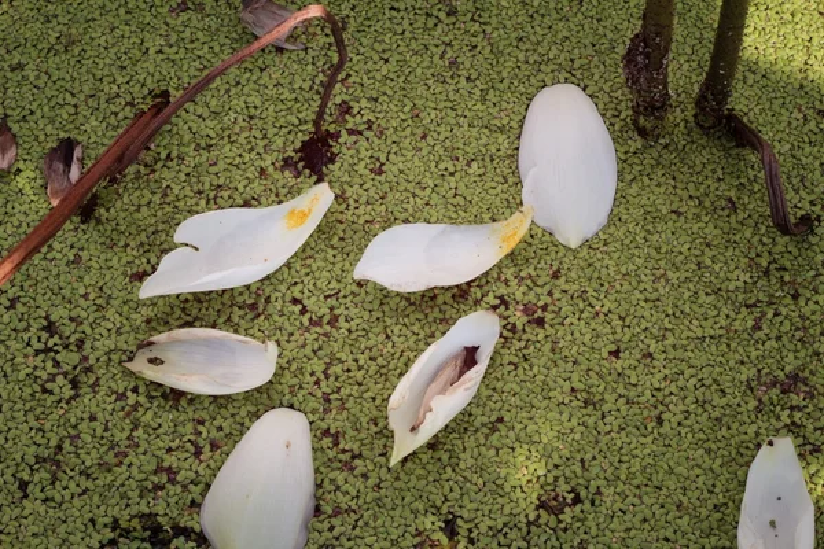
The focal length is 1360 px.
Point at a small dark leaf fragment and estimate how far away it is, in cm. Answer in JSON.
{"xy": [62, 169], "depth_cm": 65.3}
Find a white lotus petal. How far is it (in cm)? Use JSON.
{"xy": [238, 244], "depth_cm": 63.4}
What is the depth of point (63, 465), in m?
0.612
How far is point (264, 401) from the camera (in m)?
0.624
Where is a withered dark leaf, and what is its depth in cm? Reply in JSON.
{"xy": [445, 380], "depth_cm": 61.4}
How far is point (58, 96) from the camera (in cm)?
67.0
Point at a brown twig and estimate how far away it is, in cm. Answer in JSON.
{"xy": [769, 174], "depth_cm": 62.9}
